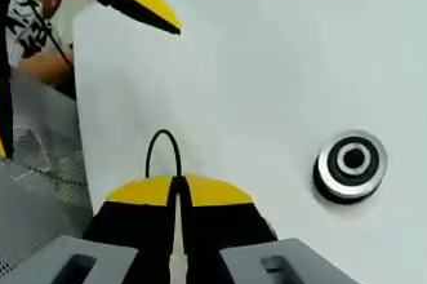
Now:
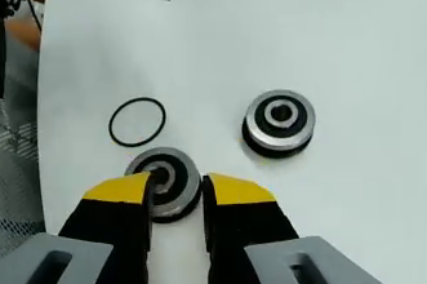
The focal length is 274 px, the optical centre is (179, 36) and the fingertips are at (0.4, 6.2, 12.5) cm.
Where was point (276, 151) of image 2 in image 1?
[348, 199]
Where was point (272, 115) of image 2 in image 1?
[345, 162]
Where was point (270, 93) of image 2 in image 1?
[338, 136]
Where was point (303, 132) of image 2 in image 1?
[375, 177]
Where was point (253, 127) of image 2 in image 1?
[325, 174]
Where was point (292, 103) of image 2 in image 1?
[363, 146]
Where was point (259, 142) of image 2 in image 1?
[332, 191]
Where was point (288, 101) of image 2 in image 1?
[359, 143]
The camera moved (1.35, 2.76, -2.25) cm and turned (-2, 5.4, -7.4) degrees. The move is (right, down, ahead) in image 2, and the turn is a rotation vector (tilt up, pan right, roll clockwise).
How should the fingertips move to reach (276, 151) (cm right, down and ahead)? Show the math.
Same point in image 1: (348, 199)
Lens distortion: too large to triangulate
Depth ~ 14.1 cm
Right of the camera ~ 5.6 cm
Down from the camera ~ 6.6 cm
Offset = (right, down, depth) - fingertips = (5.6, 6.6, 14.1) - (0.4, 6.2, 12.5) = (5.2, 0.4, 1.6) cm
Between the fingers? no
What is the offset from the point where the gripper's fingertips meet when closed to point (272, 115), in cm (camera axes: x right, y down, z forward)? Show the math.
Same point in image 1: (345, 162)
Lens distortion: too large to triangulate
Depth ~ 15.0 cm
Right of the camera ~ 5.5 cm
Down from the camera ~ 4.7 cm
Offset = (right, down, depth) - fingertips = (5.5, 4.7, 15.0) - (0.4, 6.2, 12.5) = (5.1, -1.5, 2.5) cm
Between the fingers? no
